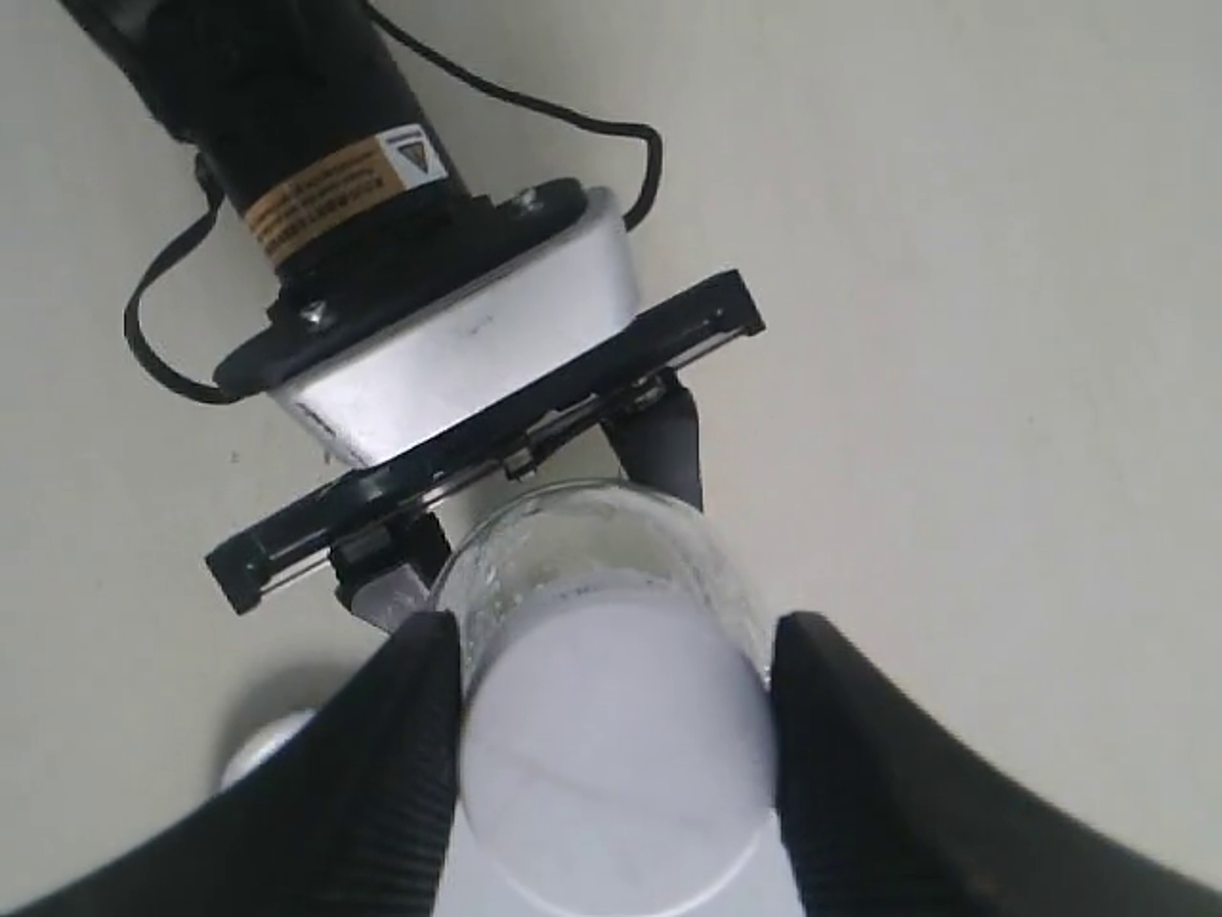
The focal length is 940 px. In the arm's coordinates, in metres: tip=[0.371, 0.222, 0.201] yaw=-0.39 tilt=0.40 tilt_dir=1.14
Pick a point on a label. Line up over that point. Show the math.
Label: at (392, 163)
Where the gripper would land: (588, 537)
Offset right in the picture ≈ -0.052 m
Offset up in the picture ≈ 0.101 m
Picture right, in the arm's axes = (cos(yaw), sin(yaw)) = (cos(-0.39), sin(-0.39)) = (0.925, -0.380)
Picture up, in the arm's axes = (-sin(yaw), cos(yaw)) = (0.380, 0.925)
Move = offset right × picture right + offset up × picture up = -0.052 × (0.925, -0.380) + 0.101 × (0.380, 0.925) = (-0.010, 0.113) m
Target = tip + move = (0.371, 0.222) + (-0.010, 0.113) = (0.361, 0.335) m
Distance to move = √((-0.010)² + 0.113²) = 0.113 m
Lined up already (within 0.02 m)? 0.113 ≥ 0.02, so no
